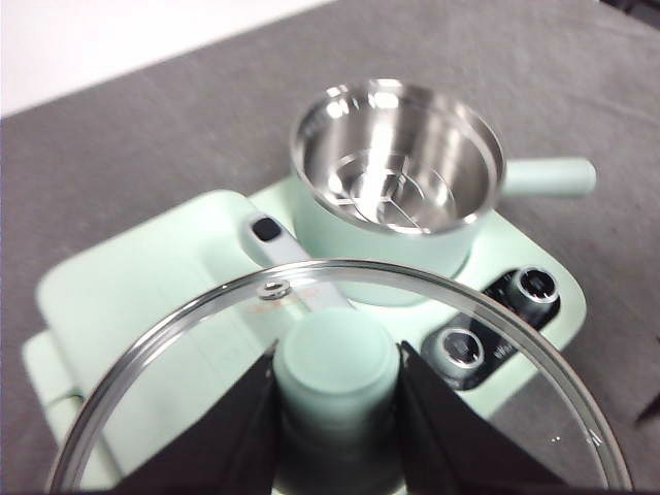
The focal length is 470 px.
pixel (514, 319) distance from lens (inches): 6.8
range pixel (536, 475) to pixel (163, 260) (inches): 12.3
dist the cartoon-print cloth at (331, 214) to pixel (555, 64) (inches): No cartoon-print cloth in view.
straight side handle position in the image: (546, 177)
